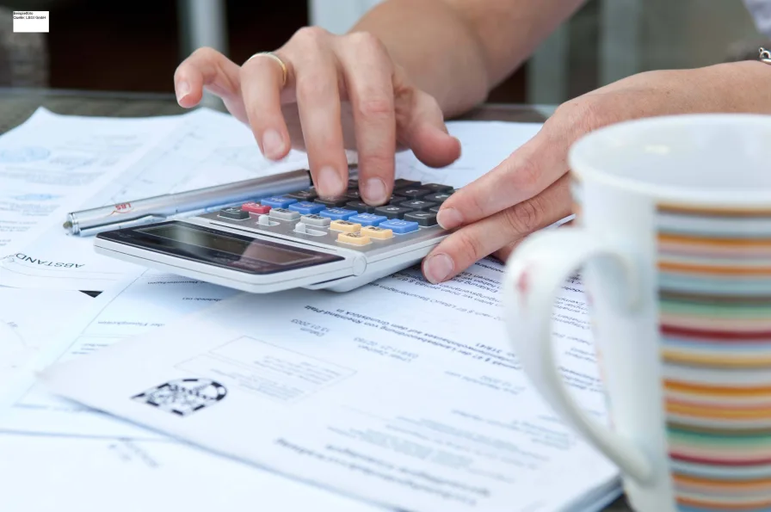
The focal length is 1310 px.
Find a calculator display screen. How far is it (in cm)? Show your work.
Pixel: (219, 248)
Endpoints: (99, 234), (343, 258)
Apparent span = √((343 − 99)² + (258 − 234)²) = 245 px
Real span ≈ 9.3 cm
Depth = focal length × real span / apparent span = 1310 × 9.3 / 245 = 49.7 cm
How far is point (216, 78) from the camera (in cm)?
64.9
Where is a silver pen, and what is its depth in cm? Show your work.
Pixel: (185, 204)
Endpoints: (64, 227), (355, 170)
Apparent span = √((355 − 64)² + (227 − 170)²) = 297 px
Real span ≈ 13.3 cm
Depth = focal length × real span / apparent span = 1310 × 13.3 / 297 = 58.7 cm
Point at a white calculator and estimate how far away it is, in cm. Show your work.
Pixel: (291, 241)
Endpoints: (97, 251), (441, 228)
Apparent span = √((441 − 97)² + (251 − 228)²) = 345 px
Real span ≈ 13.3 cm
Depth = focal length × real span / apparent span = 1310 × 13.3 / 345 = 50.5 cm
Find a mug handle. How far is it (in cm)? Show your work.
Pixel: (535, 328)
Endpoints: (537, 233), (640, 483)
Apparent span = √((640 − 537)² + (483 − 233)²) = 270 px
Real span ≈ 7.0 cm
Depth = focal length × real span / apparent span = 1310 × 7.0 / 270 = 34.0 cm
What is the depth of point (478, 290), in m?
0.505
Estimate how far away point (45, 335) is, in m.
0.473
